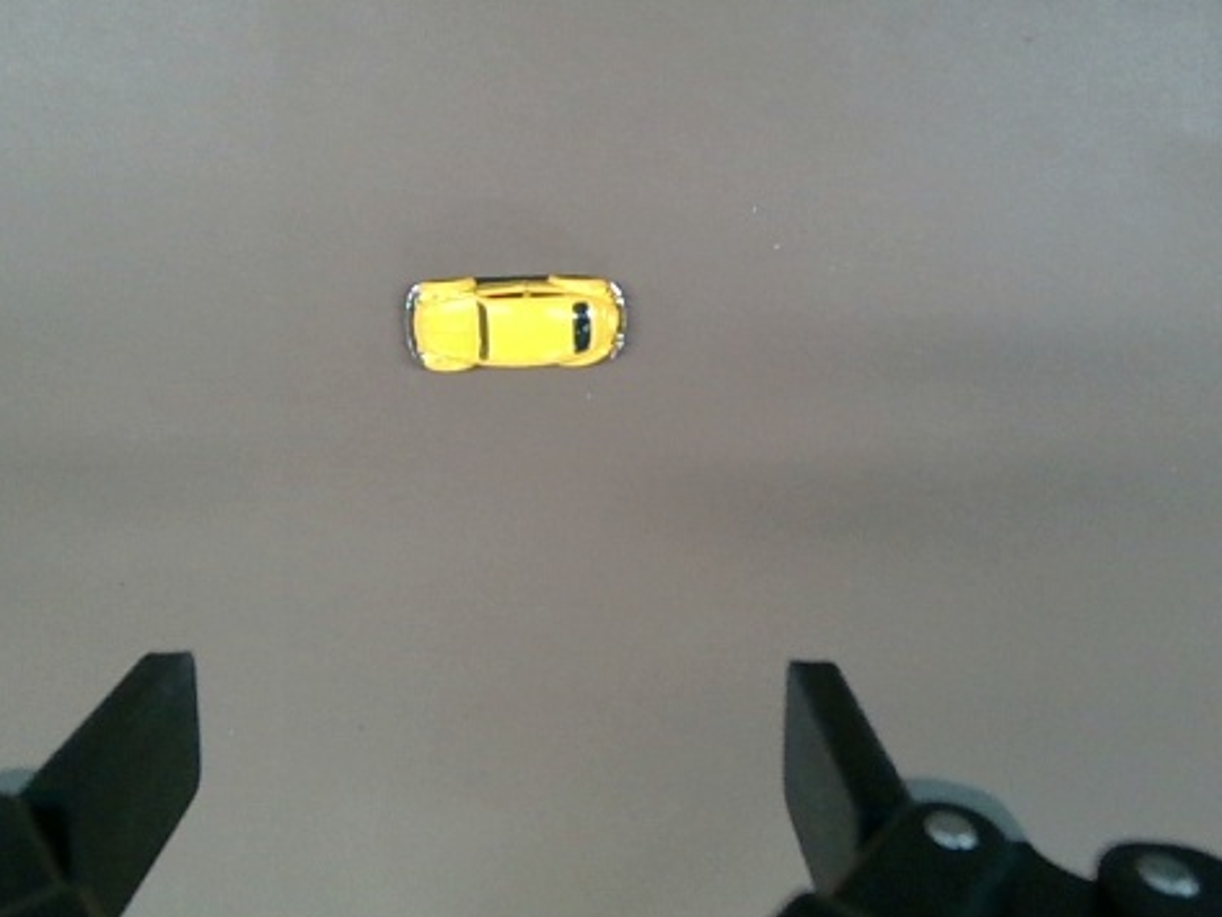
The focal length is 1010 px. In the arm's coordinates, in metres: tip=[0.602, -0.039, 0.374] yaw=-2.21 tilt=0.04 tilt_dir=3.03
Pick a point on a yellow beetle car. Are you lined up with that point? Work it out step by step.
Yellow beetle car: pixel (526, 319)
Going straight down, the gripper lands at: (523, 336)
Offset right in the image ~ 0.001 m
Offset up in the image ~ 0.008 m
Image right, in the arm's axes = (cos(yaw), sin(yaw)) = (cos(-2.21), sin(-2.21)) = (-0.597, -0.803)
Image up, in the arm's axes = (-sin(yaw), cos(yaw)) = (0.803, -0.597)
Move = offset right * image right + offset up * image up = 0.001 * (-0.597, -0.803) + 0.008 * (0.803, -0.597) = (0.006, -0.006) m
New position = tip + move = (0.602, -0.039) + (0.006, -0.006) = (0.608, -0.045) m
Length of the move = sqrt(0.006**2 + (-0.006)**2) = 0.008 m
Lined up (within 0.02 m)? 0.008 < 0.02, so yes
